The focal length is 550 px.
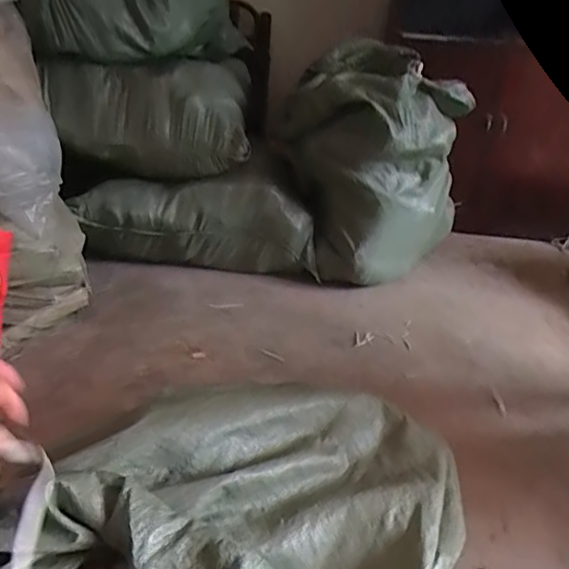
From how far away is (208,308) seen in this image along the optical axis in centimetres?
159.3

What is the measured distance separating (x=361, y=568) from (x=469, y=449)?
0.46 metres

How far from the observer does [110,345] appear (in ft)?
4.62

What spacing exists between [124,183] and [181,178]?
20.1cm

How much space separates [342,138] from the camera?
1.71 meters

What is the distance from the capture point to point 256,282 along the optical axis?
5.825ft

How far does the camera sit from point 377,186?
1.61 metres

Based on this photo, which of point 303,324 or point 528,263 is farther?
point 528,263

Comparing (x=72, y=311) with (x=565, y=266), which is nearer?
(x=72, y=311)

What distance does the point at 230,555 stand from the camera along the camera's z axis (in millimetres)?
669

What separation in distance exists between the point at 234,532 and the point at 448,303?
1205mm

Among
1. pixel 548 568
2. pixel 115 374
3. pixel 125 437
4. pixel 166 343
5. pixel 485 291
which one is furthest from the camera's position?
pixel 485 291

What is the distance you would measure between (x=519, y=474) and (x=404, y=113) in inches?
38.55

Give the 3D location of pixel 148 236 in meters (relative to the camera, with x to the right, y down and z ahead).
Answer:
(-0.423, -0.150, 1.697)

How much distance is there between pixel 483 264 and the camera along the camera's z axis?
2.04 meters

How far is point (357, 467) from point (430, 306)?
35.80 inches

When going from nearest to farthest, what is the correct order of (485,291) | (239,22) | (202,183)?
(202,183) < (485,291) < (239,22)

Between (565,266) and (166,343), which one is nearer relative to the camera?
(166,343)

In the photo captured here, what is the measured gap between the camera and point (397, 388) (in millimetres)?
1346

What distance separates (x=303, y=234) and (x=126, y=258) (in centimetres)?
57.2

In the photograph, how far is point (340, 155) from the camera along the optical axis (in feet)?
5.74

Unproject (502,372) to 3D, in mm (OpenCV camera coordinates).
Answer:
(573, 232, 1434)

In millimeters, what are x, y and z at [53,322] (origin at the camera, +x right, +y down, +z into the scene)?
(-620, 101, 1468)
